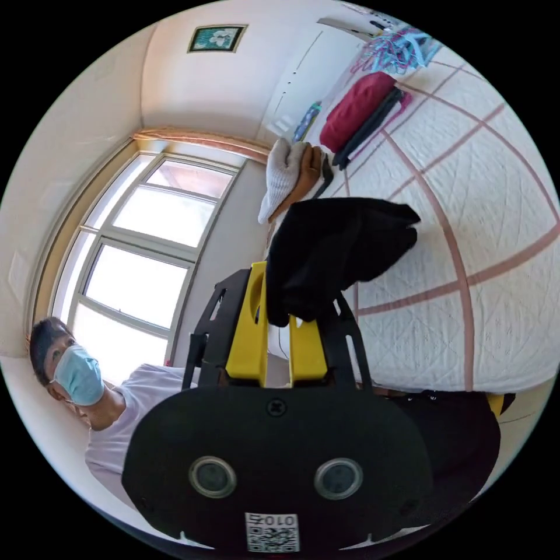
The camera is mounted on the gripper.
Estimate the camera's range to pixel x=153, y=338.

110.9 cm.

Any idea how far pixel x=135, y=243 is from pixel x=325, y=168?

164.7 cm.

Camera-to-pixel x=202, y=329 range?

7.4 cm.

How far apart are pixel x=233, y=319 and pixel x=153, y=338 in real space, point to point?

154.4 cm.

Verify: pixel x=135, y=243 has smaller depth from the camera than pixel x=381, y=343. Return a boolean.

False

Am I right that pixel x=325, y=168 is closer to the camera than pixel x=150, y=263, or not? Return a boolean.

True

